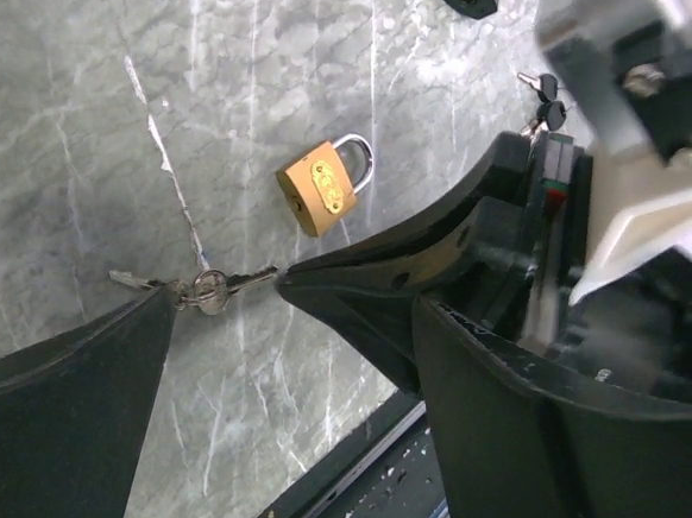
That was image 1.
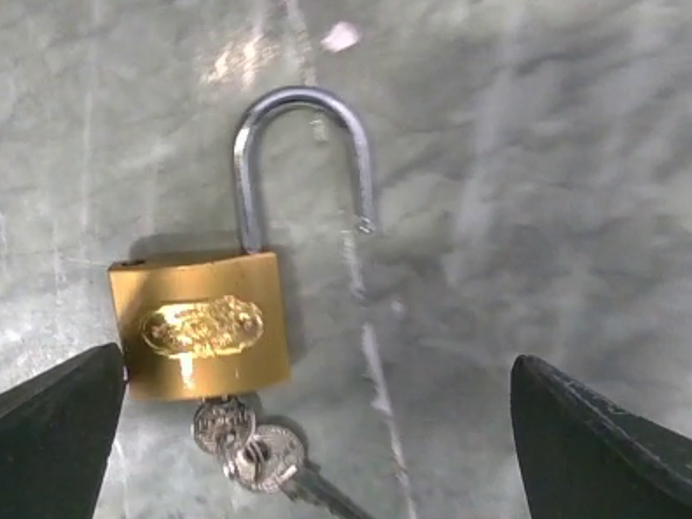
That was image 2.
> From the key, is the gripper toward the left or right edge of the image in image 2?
right
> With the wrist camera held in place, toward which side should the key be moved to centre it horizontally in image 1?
left
